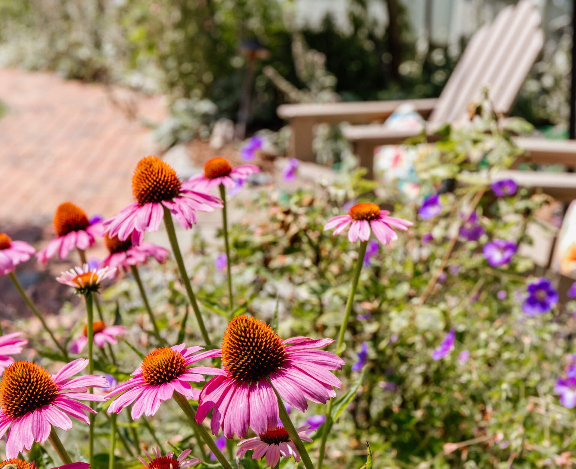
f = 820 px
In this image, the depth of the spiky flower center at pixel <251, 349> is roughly 490 mm.
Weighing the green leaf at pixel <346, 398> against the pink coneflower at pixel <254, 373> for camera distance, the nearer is the pink coneflower.
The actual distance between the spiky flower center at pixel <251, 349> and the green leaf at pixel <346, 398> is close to 136 mm.
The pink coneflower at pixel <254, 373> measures 89 mm across.
